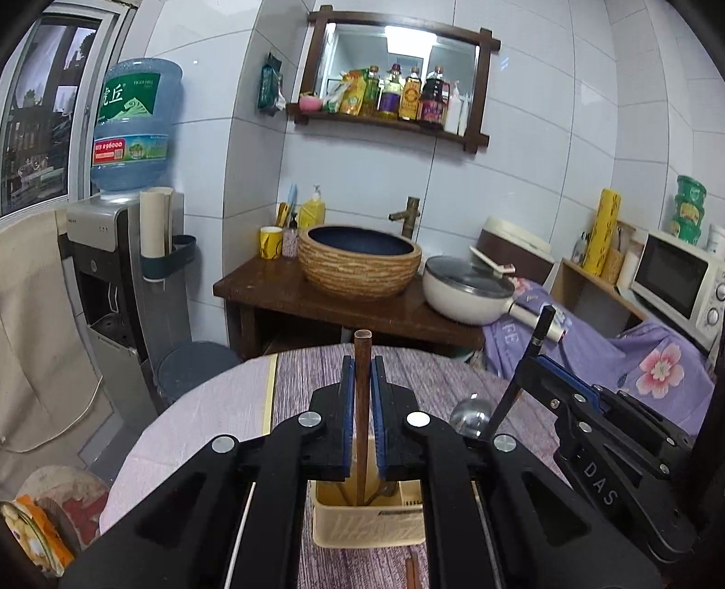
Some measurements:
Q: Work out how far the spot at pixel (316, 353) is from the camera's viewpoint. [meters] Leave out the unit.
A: 0.540
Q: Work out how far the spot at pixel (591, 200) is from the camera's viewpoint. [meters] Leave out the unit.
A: 0.925
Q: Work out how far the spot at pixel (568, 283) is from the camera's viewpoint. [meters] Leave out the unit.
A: 1.066
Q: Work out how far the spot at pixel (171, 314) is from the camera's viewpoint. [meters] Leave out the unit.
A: 0.775
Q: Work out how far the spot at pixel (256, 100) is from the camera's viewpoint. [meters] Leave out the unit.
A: 0.684
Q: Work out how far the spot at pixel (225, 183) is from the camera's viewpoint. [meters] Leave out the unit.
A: 0.692
